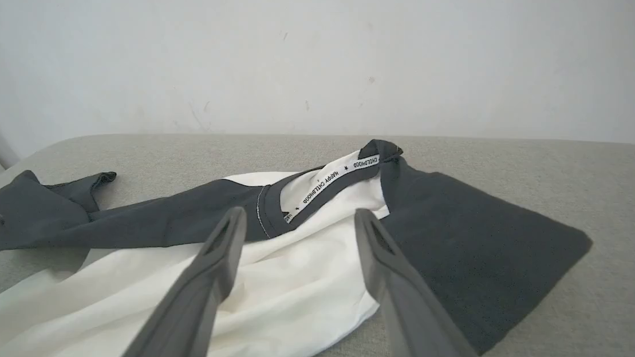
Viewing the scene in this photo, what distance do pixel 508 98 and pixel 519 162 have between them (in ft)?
0.707

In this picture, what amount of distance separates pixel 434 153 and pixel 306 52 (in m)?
0.293

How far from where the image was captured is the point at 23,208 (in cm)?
27.5

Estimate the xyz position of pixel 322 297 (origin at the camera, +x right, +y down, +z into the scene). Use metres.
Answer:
(0.003, 0.084, 0.198)

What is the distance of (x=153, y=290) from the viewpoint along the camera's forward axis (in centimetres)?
19.4

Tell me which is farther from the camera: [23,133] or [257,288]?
[23,133]

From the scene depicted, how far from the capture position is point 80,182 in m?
0.330

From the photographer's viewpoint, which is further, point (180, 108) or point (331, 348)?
point (180, 108)

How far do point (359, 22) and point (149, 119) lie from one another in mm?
525

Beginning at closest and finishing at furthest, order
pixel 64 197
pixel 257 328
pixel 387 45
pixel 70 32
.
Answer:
pixel 257 328 → pixel 64 197 → pixel 387 45 → pixel 70 32

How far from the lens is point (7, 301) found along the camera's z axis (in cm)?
17.8

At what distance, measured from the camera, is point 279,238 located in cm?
24.2

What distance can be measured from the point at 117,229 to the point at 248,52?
1.332ft

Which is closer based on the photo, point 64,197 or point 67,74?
point 64,197

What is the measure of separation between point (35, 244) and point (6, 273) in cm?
4.9

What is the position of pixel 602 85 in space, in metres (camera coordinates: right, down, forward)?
(0.470, -0.154, 0.469)

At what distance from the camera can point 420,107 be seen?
0.542 m

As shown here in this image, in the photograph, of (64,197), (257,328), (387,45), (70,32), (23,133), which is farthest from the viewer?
(23,133)

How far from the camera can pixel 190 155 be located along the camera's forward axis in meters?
0.398

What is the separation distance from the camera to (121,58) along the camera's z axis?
56.7 cm

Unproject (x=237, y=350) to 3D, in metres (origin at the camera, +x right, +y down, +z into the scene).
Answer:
(-0.048, 0.104, 0.166)

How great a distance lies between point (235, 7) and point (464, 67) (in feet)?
1.321

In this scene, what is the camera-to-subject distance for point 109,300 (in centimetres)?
18.6
